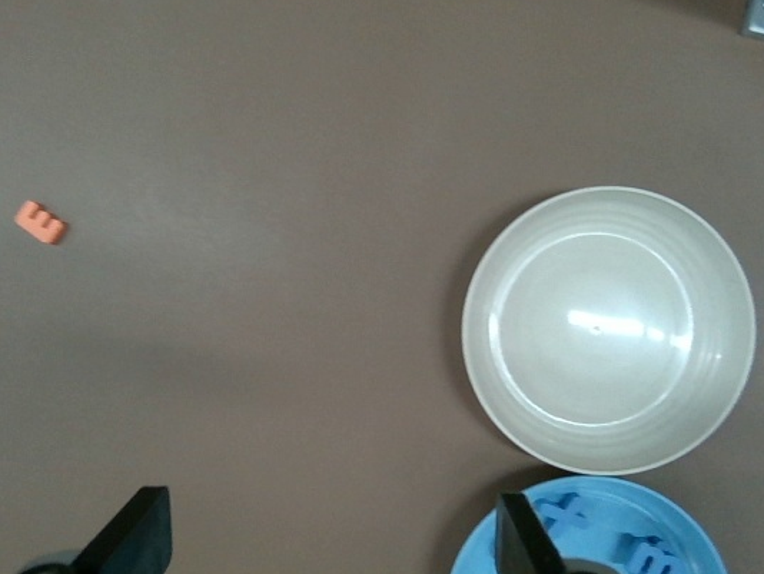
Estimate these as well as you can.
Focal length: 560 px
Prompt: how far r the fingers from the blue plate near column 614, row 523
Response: approximately 31.4 centimeters

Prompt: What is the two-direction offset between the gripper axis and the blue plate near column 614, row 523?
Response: right: 18.7 centimeters and down: 11.3 centimeters

